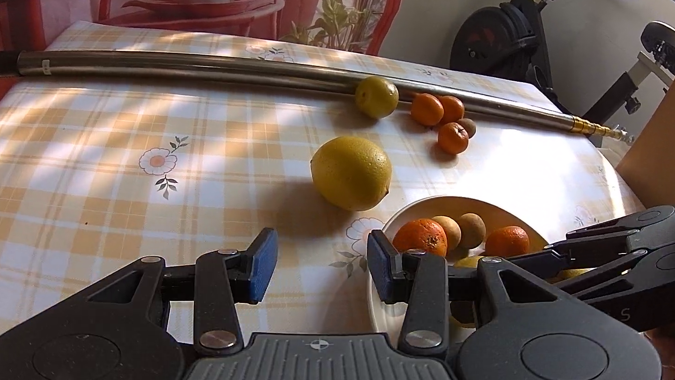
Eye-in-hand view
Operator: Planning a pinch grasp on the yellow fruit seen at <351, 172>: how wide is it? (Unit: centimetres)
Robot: approx. 5.9 centimetres
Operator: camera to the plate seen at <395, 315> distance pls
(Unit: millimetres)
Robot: approx. 205 millimetres
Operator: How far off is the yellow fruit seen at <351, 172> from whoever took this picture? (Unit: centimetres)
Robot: approx. 24.3 centimetres
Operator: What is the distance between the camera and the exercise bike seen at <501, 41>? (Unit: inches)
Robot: approx. 47.3 inches
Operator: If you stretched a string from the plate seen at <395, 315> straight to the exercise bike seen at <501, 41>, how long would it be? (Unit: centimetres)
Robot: approx. 132.5 centimetres
